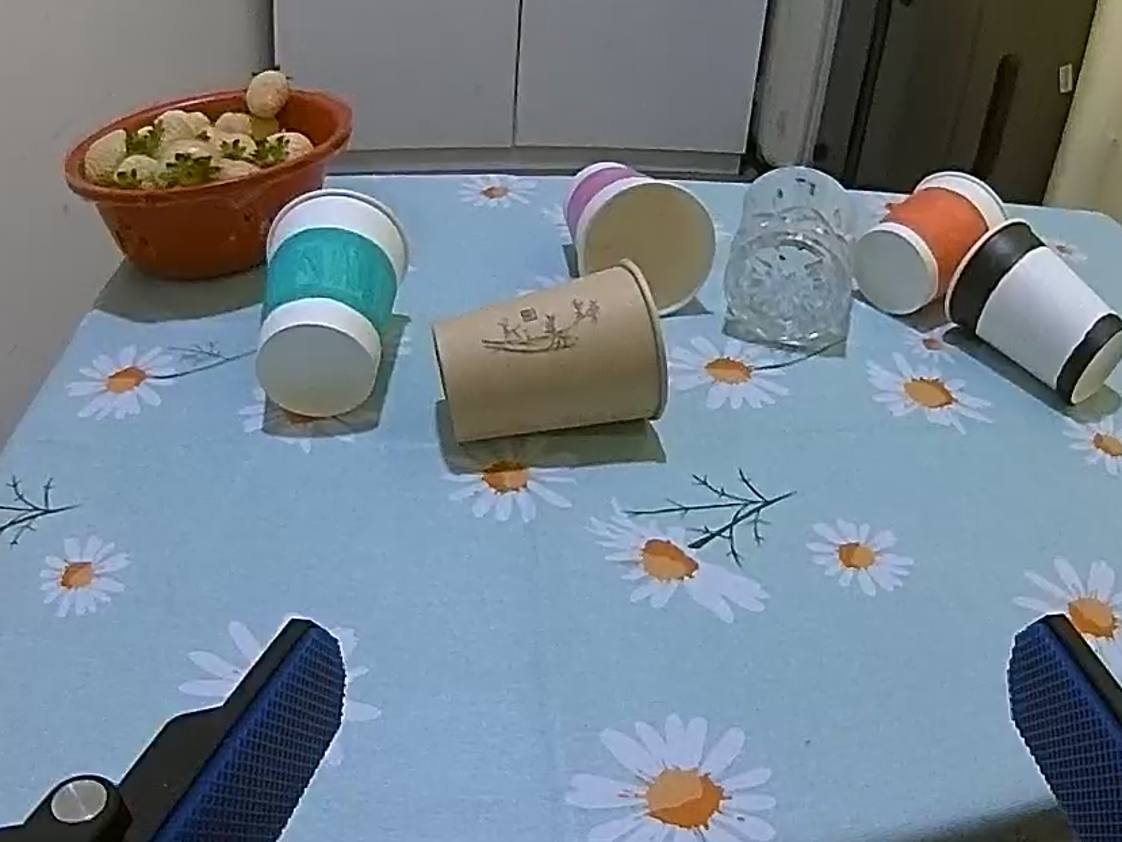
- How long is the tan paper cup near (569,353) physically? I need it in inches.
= 3.6
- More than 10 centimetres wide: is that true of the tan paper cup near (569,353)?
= No.
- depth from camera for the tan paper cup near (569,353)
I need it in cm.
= 32.9
